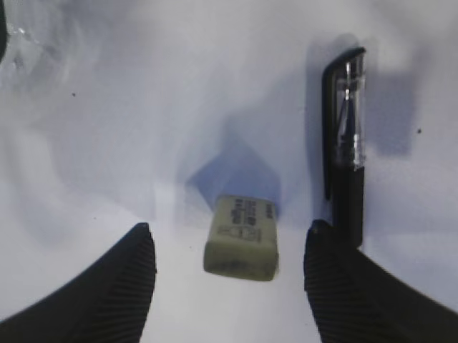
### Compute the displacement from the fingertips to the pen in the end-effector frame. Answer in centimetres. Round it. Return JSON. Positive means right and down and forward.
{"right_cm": 4, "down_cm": -3, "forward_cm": 0}

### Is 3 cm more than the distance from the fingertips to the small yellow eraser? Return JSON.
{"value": true}

